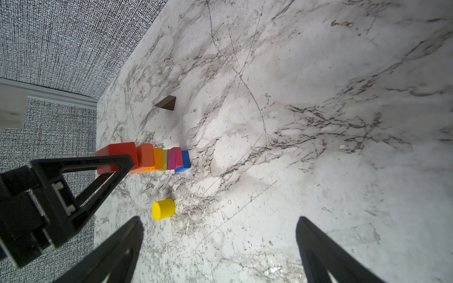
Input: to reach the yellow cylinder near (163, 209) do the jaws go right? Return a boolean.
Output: false
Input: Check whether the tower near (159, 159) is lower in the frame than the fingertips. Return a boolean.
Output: False.
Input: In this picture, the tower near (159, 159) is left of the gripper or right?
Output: The tower near (159, 159)? left.
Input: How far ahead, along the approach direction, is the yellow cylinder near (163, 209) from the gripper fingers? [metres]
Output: Looks like 0.136 m.
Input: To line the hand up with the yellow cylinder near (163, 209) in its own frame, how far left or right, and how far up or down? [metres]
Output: You'd move 0.098 m to the left and 0.148 m down.
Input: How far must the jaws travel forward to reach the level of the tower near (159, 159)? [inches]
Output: That'd be 4.9 in.
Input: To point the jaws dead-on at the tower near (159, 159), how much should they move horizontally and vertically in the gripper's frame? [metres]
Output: The sideways and vertical offset from the gripper's axis to the tower near (159, 159) is 0.082 m to the left and 0.040 m down.
